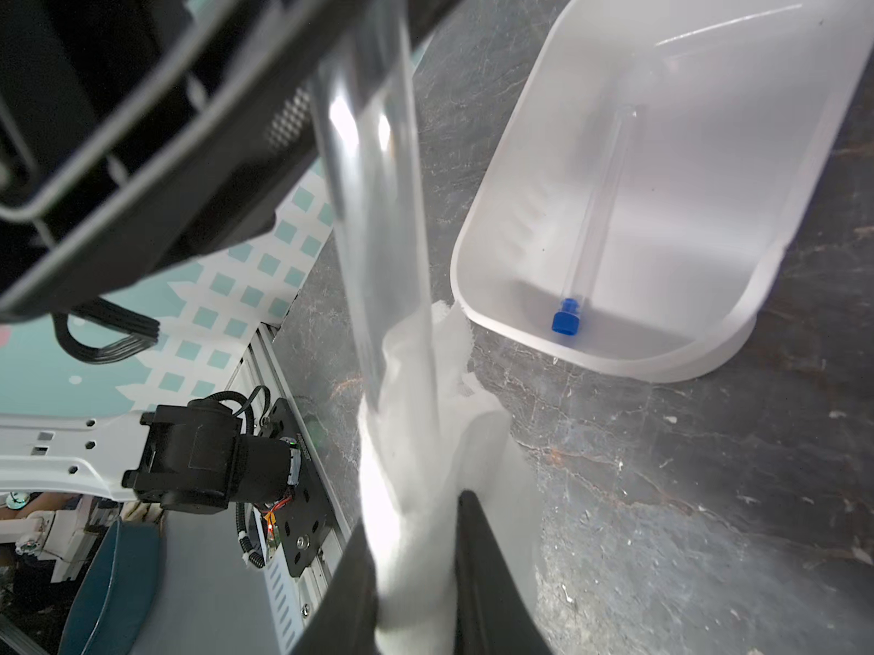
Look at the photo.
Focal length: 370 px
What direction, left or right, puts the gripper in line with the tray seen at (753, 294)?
Right.

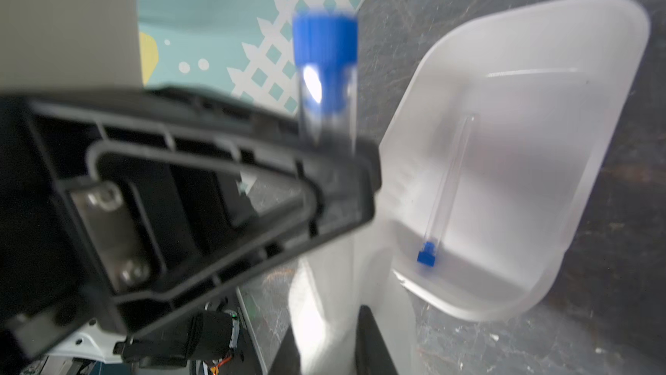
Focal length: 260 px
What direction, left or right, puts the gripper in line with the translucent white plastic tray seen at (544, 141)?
Right.

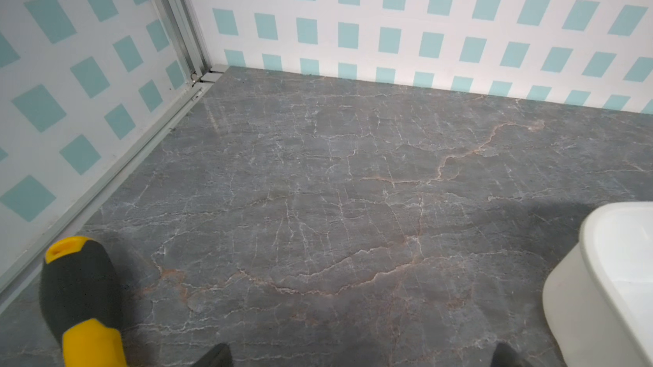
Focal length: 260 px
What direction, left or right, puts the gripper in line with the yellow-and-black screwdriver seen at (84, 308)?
Left.

